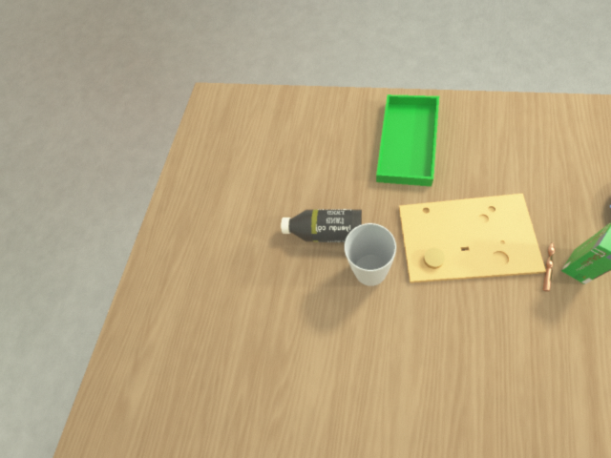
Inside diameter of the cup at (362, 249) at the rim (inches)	2.9
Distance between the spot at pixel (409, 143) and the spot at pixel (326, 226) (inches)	10.1
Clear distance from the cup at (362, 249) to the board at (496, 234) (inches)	1.3
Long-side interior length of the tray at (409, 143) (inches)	7.2
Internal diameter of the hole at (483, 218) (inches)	0.7
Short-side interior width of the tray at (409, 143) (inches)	3.7
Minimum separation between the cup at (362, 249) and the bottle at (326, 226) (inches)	0.6
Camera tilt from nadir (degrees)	25
